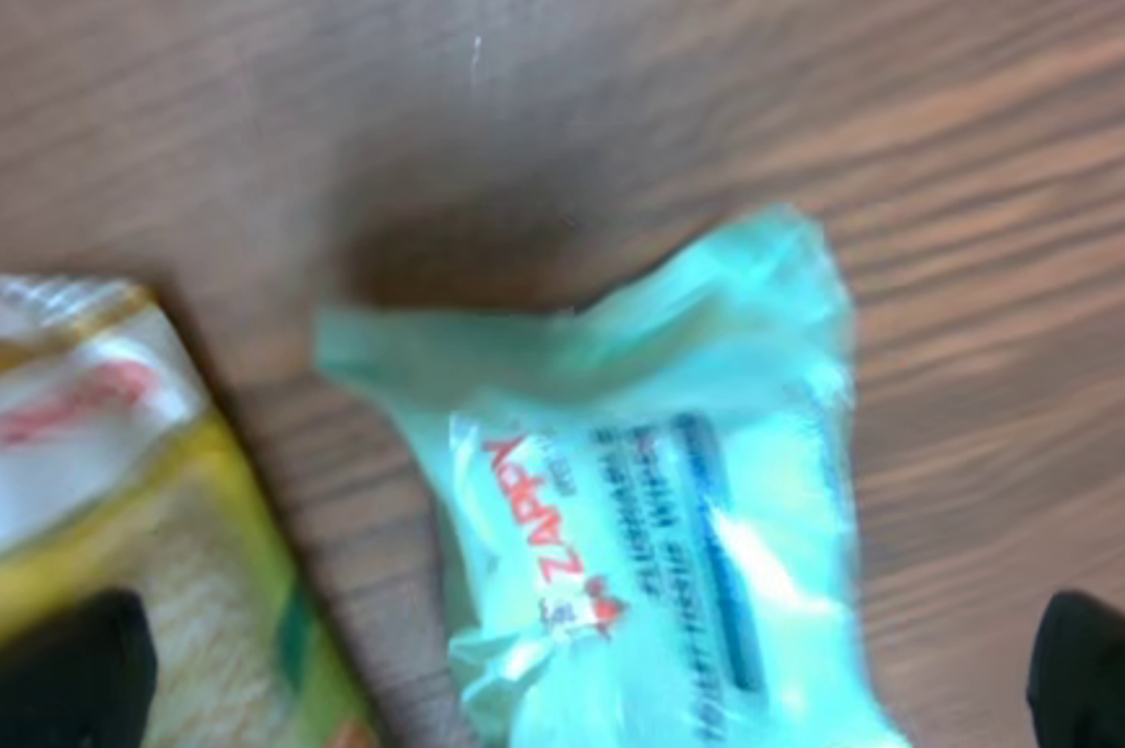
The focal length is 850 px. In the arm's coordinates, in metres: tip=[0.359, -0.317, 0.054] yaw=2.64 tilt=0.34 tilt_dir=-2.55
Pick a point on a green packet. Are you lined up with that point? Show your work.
Green packet: pixel (622, 427)
Going straight down, the gripper lands at: (542, 546)
Offset right in the image: about 0.010 m
Offset up in the image: about 0.018 m
Image right, in the arm's axes = (cos(yaw), sin(yaw)) = (cos(2.64), sin(2.64)) = (-0.877, 0.481)
Image up, in the arm's axes = (-sin(yaw), cos(yaw)) = (-0.481, -0.877)
Move = offset right * image right + offset up * image up = 0.010 * (-0.877, 0.481) + 0.018 * (-0.481, -0.877) = (-0.017, -0.011) m
New position = tip + move = (0.359, -0.317) + (-0.017, -0.011) = (0.342, -0.328) m
Distance to move = sqrt((-0.017)^2 + (-0.011)^2) = 0.02025 m
Lined up (within 0.02 m)? 0.02025 >= 0.02, so no
